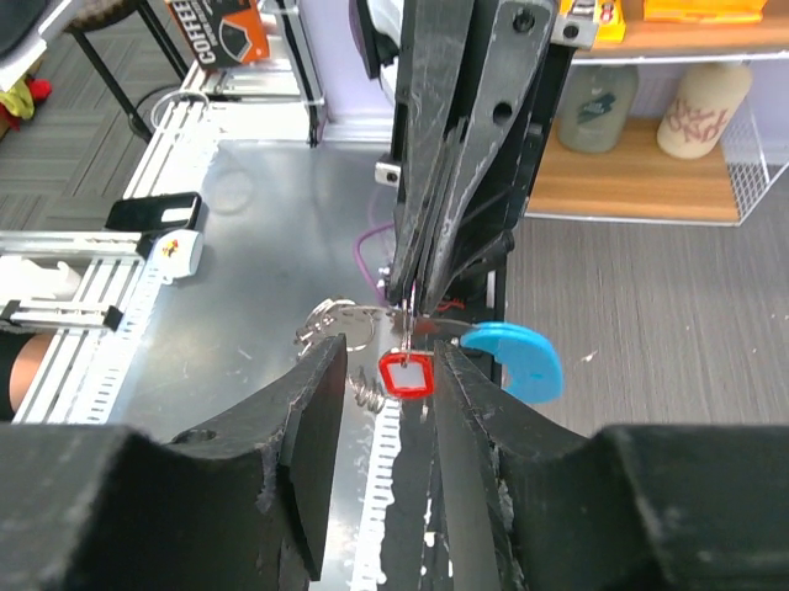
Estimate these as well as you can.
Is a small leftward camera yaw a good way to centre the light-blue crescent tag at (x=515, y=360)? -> no
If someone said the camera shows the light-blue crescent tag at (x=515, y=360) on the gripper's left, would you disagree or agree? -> disagree
